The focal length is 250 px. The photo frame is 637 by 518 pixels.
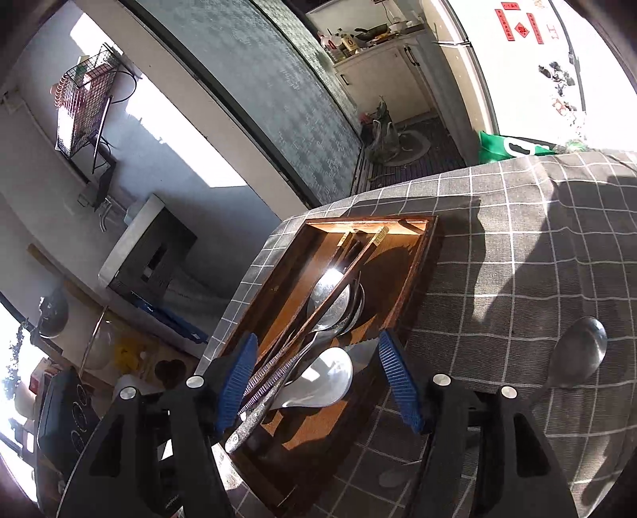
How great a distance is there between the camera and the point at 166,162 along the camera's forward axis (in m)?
0.578

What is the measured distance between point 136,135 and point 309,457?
2.745ft

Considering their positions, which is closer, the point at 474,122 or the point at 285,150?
the point at 474,122

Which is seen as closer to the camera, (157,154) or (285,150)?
(157,154)

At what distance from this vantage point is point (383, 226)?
23.6 cm

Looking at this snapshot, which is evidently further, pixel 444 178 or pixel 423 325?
pixel 444 178

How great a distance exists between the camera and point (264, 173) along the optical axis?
65.5 cm

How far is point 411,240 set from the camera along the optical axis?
21.6 cm

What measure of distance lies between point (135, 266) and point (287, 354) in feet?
2.414

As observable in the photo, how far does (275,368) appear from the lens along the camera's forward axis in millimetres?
199

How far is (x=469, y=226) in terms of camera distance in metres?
0.194

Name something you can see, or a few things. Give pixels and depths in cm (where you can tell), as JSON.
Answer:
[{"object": "wooden tray", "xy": [414, 279], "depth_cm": 17.3}, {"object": "stray spoon", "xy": [577, 354]}]

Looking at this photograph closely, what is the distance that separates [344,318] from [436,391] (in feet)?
0.430

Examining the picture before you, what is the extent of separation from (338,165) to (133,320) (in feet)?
4.119

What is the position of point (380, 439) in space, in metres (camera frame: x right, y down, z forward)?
(0.043, 0.118, 0.136)

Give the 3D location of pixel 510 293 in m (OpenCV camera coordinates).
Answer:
(0.143, 0.018, 0.139)

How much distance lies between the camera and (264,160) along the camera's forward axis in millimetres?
666

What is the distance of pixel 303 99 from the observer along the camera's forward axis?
100.1 cm
